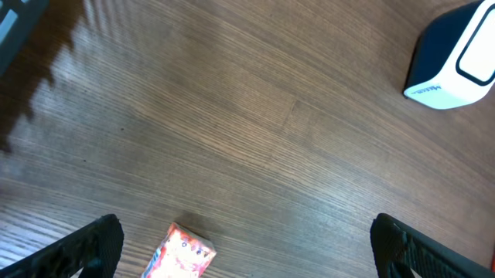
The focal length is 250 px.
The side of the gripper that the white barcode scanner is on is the right.
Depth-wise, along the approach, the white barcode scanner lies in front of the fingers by 24.2 cm.
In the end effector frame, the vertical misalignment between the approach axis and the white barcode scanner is 0.7 cm up.
